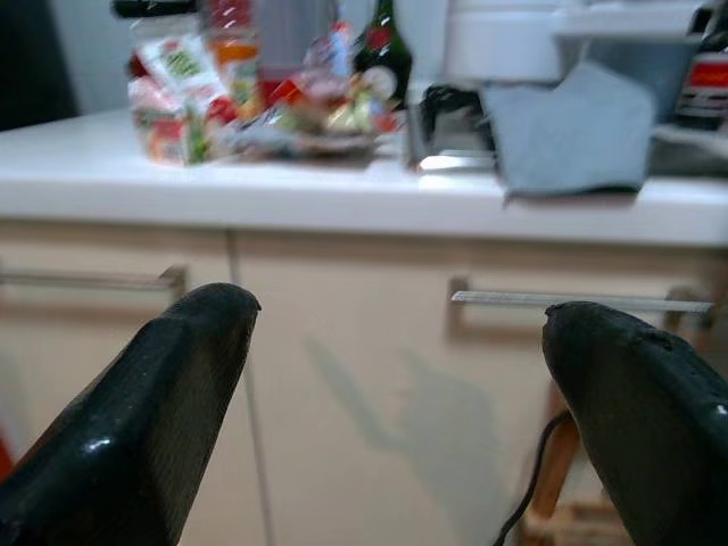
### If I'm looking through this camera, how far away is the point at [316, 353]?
41.8 centimeters

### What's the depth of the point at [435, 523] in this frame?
49.8 centimeters

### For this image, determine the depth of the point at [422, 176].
34.3 centimeters

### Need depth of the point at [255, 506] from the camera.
52.6 centimeters

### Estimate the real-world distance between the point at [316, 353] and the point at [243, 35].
29.9 centimeters

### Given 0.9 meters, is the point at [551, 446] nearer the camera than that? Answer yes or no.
yes

